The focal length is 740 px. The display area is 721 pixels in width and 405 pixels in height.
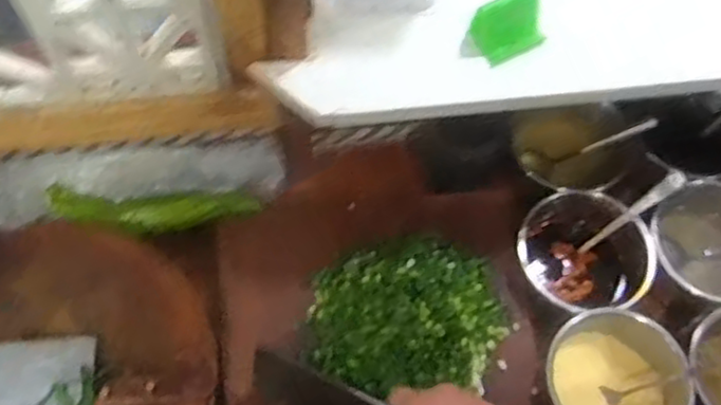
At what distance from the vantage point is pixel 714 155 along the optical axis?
0.793 meters

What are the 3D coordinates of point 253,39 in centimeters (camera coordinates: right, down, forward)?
(-9.0, -13.6, 61.8)

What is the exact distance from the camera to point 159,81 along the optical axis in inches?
26.08

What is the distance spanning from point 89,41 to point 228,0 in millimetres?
126

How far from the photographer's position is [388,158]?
84.1 cm

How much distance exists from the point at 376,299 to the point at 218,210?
215 mm

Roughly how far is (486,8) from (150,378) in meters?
0.429

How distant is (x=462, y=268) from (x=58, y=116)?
1.350ft

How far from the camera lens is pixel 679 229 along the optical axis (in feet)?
2.655

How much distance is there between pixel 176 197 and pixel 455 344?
339mm

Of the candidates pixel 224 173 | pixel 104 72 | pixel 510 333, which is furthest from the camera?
pixel 224 173

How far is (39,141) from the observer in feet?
2.293

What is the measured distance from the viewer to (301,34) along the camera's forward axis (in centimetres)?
62.0

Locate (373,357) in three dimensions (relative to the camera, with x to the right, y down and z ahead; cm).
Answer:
(1.3, 14.7, 69.5)

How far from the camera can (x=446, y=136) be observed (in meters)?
0.748

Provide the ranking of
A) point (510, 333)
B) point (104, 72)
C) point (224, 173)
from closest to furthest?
point (104, 72), point (510, 333), point (224, 173)

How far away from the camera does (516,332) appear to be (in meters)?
0.734

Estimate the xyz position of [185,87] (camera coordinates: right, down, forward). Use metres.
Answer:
(-0.158, -0.104, 0.670)

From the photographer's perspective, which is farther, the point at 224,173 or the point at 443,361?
the point at 224,173

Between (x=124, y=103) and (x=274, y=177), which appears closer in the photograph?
(x=124, y=103)

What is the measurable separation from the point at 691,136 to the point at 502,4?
0.311m

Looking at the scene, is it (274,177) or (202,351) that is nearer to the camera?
(202,351)

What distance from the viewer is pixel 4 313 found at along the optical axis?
67.8 centimetres
